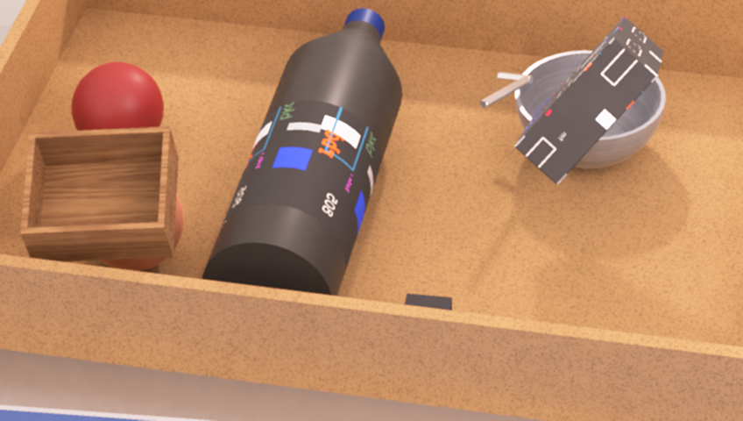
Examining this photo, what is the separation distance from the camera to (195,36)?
1.972m

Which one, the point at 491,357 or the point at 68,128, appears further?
the point at 68,128

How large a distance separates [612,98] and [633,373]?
17.3 cm

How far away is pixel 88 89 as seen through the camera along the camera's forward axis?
1822 mm

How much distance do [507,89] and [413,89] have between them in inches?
4.97

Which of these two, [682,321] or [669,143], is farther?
[669,143]

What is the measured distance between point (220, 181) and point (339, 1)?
0.657 feet

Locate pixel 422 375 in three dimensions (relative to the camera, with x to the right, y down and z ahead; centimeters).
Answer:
(3.3, 10.6, 163.7)

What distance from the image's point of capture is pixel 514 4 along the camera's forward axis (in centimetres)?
191.8

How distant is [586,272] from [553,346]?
159 millimetres

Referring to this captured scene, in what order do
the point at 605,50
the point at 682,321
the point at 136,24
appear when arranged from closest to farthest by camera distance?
the point at 605,50
the point at 682,321
the point at 136,24

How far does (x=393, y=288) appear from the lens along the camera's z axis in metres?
1.737

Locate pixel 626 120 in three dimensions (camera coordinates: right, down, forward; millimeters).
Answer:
(187, -66, 1863)

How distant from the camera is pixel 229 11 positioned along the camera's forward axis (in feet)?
6.488

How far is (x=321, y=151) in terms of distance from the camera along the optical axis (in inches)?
67.62

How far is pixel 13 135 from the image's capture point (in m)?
1.863

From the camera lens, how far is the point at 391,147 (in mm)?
1859
